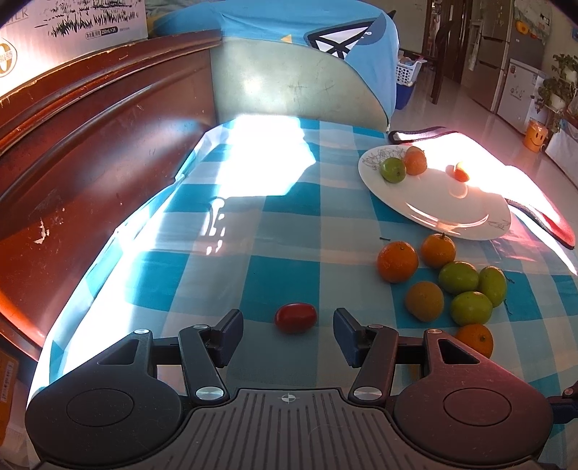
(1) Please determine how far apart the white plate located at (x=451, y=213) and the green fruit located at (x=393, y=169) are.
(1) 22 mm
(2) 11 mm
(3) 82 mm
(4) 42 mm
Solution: 3
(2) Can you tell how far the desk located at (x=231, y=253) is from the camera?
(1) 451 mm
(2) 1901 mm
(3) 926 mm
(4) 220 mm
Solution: 4
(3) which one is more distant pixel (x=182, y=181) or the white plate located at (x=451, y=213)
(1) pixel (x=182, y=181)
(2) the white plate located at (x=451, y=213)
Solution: 1
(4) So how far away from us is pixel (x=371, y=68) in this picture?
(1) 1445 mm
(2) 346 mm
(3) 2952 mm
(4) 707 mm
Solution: 2
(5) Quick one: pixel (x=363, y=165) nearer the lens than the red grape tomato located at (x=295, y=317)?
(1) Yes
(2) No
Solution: 2
